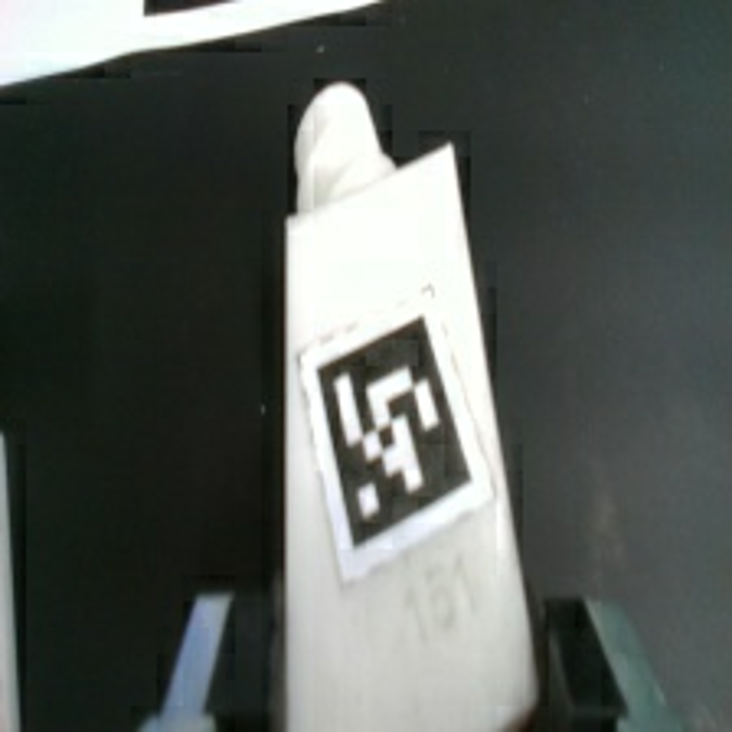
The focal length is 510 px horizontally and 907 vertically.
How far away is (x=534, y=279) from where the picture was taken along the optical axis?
14.0 centimetres

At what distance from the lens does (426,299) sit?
0.076 meters

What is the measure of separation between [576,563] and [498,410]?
26 mm

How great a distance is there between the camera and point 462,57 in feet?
0.562

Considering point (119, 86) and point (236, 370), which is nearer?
point (236, 370)

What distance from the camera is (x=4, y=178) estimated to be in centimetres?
15.3

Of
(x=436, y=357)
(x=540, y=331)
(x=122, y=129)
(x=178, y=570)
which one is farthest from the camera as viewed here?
(x=122, y=129)

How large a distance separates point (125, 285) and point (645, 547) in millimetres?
134

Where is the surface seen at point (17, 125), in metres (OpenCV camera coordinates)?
(-0.110, -0.041, 0.161)

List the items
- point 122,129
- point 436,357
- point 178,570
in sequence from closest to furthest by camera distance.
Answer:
point 436,357, point 178,570, point 122,129

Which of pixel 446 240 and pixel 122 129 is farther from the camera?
pixel 122 129

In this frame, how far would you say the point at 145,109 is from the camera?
163mm

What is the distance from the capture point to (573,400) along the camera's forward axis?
127mm

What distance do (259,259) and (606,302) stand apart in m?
0.093

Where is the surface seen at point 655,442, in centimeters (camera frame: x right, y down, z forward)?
(6.7, 1.1, 12.3)

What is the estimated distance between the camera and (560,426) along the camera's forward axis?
0.409ft

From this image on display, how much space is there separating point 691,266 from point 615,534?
0.181 feet

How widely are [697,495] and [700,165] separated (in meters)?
0.066

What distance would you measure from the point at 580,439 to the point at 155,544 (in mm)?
99

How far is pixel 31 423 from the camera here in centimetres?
12.6

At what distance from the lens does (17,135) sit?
0.160m

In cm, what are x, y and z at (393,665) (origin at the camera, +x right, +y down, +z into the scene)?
(0.3, 2.5, 7.5)

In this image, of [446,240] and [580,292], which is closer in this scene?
[446,240]
